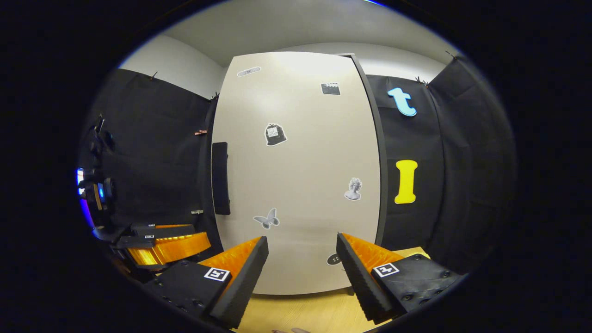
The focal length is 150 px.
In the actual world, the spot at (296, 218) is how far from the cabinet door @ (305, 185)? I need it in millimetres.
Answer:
Somewhere around 84 mm.
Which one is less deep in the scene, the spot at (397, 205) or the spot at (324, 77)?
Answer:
The spot at (324, 77) is closer to the camera.
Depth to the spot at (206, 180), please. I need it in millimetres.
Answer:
Approximately 979 mm.
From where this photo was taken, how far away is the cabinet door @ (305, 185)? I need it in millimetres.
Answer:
The camera is 306 mm from the cabinet door @ (305, 185).
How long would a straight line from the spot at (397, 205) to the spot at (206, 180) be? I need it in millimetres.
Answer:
Somewhere around 1369 mm.
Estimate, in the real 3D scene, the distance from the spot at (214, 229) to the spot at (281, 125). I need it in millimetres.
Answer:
It's about 1084 mm.
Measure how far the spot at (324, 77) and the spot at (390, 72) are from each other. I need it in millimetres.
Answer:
It comes to 1063 mm.
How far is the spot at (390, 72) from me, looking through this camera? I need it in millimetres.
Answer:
Approximately 789 mm.
